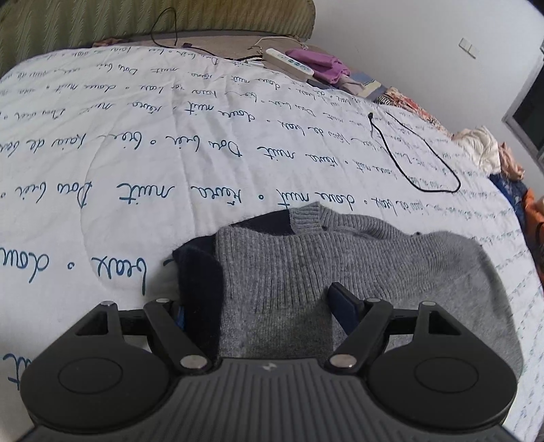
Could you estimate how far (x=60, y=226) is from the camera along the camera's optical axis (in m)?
0.131

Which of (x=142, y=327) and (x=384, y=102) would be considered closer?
(x=142, y=327)

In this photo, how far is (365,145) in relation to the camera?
0.380 m

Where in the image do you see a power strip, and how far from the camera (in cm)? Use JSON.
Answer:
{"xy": [289, 63], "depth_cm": 67.8}

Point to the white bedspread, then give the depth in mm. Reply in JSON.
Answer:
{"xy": [136, 153], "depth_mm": 199}

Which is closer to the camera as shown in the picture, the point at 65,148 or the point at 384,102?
the point at 65,148

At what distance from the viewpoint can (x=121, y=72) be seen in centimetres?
27.9

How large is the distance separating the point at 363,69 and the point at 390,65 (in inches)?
8.78

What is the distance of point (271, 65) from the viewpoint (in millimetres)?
673

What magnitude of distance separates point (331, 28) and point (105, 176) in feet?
7.044

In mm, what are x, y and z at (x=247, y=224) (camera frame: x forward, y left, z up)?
(188, 16, 1)

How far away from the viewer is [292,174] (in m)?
0.256

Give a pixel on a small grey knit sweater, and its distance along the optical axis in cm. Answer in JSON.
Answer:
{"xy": [340, 268], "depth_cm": 17.7}

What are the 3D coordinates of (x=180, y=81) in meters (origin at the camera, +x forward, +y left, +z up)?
(0.310, 0.128, 0.210)

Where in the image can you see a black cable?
(398, 166)

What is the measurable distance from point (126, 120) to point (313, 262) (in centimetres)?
23.0

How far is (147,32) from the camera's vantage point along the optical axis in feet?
1.849

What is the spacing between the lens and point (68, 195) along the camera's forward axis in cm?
14.7

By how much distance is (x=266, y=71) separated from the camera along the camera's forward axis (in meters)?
0.426

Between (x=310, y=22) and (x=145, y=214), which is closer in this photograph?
(x=145, y=214)

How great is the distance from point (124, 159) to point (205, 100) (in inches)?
5.93
